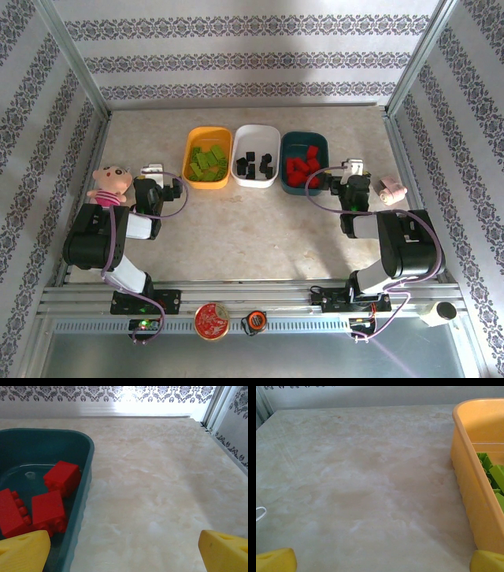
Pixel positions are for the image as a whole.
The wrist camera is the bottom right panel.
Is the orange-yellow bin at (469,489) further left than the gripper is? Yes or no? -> no
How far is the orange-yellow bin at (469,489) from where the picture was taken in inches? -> 6.6 in
